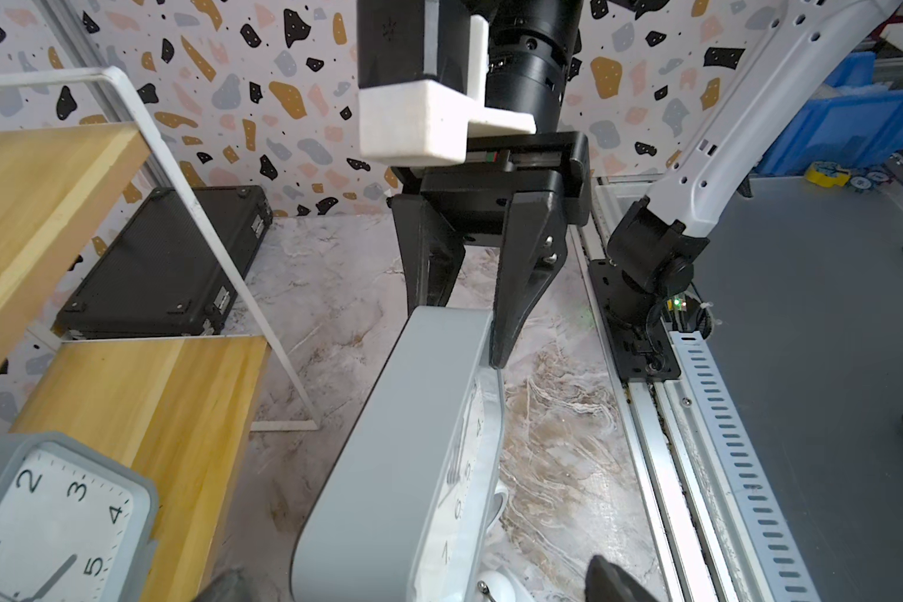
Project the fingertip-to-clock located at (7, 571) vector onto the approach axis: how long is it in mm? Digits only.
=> 58
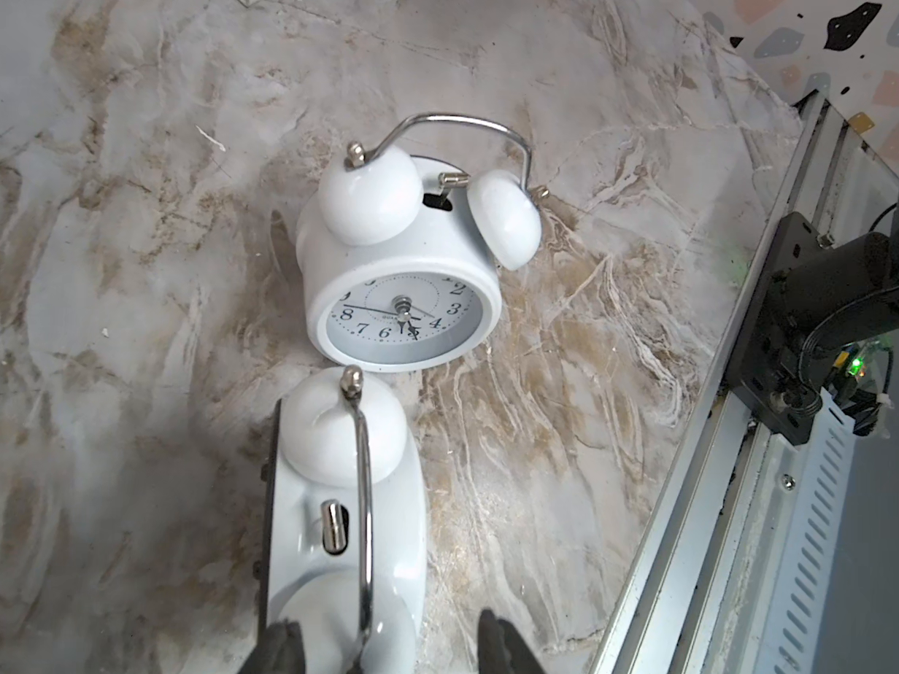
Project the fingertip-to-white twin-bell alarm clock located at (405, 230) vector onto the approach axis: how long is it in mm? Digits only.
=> 107
